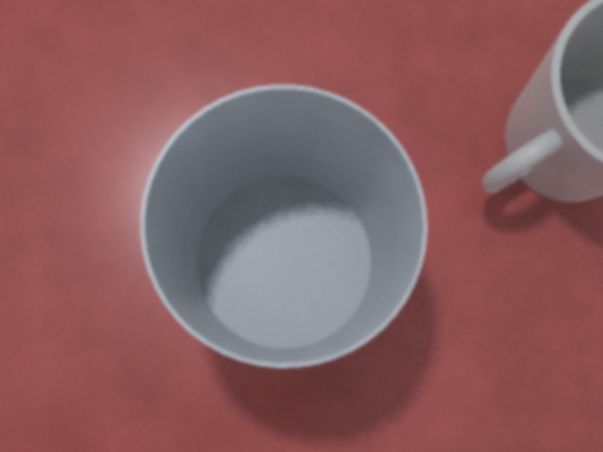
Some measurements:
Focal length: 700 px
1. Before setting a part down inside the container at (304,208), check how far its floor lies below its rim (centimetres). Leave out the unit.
10.6
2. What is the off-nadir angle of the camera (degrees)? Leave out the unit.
11
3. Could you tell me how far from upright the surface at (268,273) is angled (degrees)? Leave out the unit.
90
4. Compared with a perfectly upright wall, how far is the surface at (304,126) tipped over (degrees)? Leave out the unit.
2
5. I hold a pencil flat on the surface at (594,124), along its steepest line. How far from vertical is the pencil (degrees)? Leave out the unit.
90
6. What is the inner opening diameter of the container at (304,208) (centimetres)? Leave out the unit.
10.3
